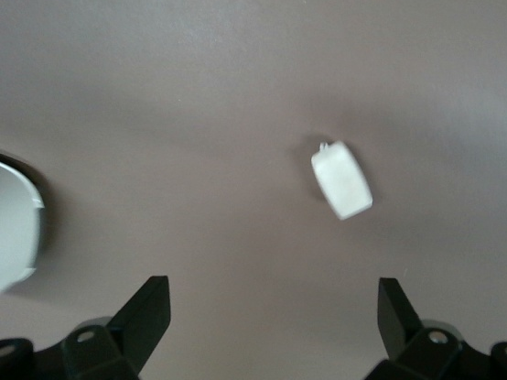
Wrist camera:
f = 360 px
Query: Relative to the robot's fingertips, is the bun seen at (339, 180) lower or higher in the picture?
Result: higher
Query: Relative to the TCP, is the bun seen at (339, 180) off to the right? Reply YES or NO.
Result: YES
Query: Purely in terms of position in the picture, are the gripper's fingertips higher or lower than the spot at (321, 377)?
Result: higher
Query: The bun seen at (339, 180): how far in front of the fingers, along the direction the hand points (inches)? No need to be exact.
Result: 6
